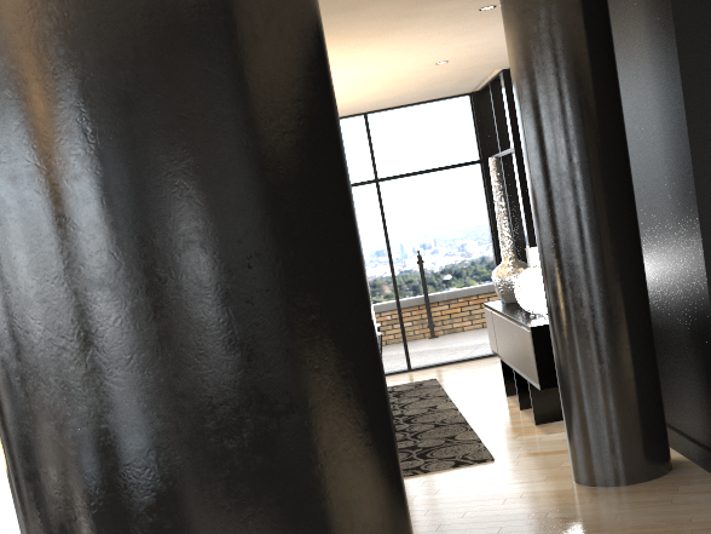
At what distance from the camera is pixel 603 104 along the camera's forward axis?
5.66 m

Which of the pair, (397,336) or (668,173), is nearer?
(668,173)

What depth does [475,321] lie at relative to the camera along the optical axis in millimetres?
11374

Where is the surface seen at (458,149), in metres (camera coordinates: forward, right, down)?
(11.30, 1.07, -1.20)

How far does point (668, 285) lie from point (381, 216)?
551 cm

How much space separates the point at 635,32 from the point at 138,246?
175 inches

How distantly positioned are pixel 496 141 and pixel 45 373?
29.9 feet

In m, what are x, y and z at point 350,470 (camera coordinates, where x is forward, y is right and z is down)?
(2.28, -0.01, 0.44)

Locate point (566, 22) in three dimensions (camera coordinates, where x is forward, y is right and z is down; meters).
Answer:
(5.62, 1.07, -1.23)

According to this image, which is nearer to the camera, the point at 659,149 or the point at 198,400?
the point at 198,400

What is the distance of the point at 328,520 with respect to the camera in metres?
2.23

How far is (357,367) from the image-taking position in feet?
7.68

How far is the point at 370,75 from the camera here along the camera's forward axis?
8.50 m

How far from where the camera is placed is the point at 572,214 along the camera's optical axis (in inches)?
224

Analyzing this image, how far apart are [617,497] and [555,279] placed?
1.21m

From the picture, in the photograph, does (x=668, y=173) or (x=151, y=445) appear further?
(x=668, y=173)

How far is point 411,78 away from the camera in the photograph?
9.14 metres

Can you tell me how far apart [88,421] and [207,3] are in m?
0.85

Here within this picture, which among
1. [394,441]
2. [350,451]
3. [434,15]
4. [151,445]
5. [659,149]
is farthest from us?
[434,15]

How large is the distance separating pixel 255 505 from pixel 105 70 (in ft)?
2.95

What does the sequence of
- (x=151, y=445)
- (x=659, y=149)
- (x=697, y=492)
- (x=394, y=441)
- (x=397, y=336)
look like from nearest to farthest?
(x=151, y=445), (x=394, y=441), (x=697, y=492), (x=659, y=149), (x=397, y=336)

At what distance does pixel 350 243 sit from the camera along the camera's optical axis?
7.84ft

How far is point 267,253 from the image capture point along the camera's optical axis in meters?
2.20
